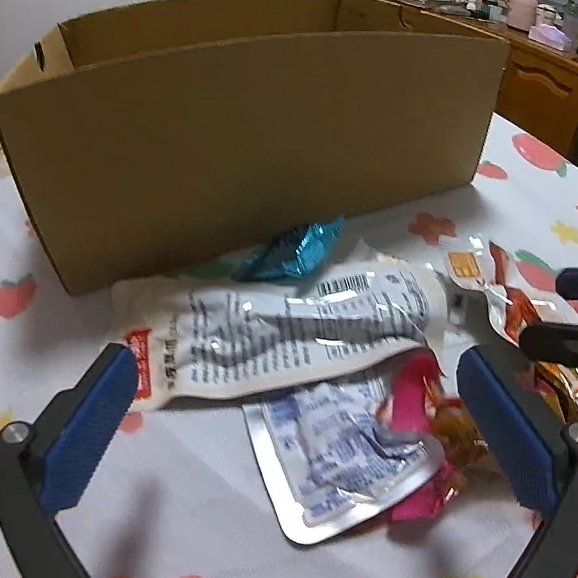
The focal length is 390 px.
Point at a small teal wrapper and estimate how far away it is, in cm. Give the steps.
Position in the image: (294, 255)
Edge pixels: (236, 280), (339, 234)
Span in pixels = sqrt((339 - 236)^2 + (280 - 234)^2) = 113 px
Physical span ≈ 6.0 cm
Distance from the camera = focal length * physical span / span in pixels = 390 * 6.0 / 113 = 20.7 cm
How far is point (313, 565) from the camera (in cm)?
10.3
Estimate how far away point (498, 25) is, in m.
1.353
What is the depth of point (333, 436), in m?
0.132
